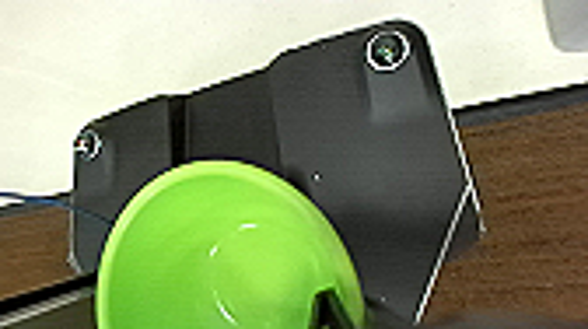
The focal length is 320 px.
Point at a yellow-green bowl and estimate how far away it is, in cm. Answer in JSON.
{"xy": [222, 257], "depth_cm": 17.3}
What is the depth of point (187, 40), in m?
0.88
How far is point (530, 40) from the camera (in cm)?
62.1
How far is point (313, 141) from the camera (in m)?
0.44
